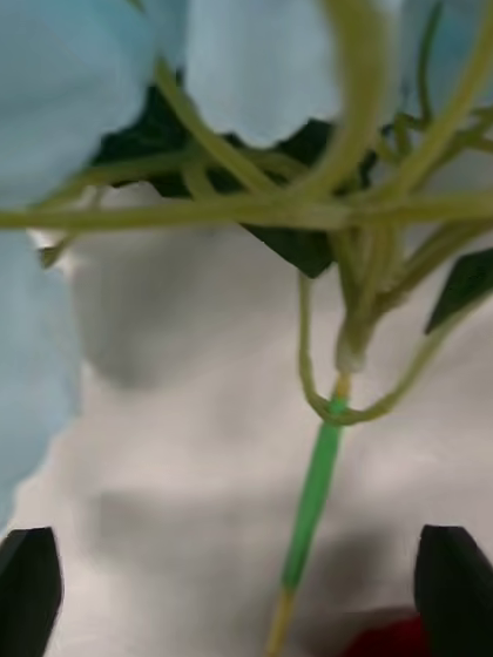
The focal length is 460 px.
> Determine whether the green stem near (309, 500) is positioned at a distance of less than 20 centimetres from the camera. Write 1 for yes and 0 for no.
1
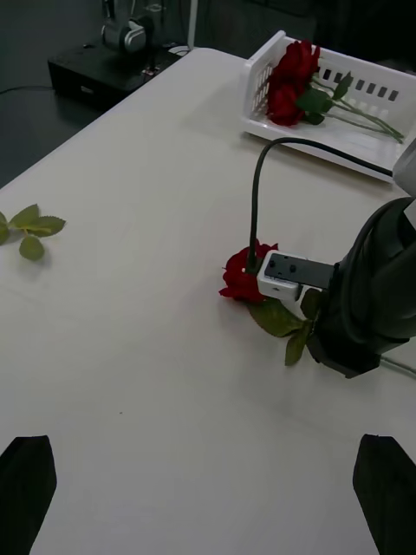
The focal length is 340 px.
> Determine whether the surface at (124, 461) is positioned at a distance of less than 20 centimetres from the camera. Write 1 for yes and 0 for no.
0
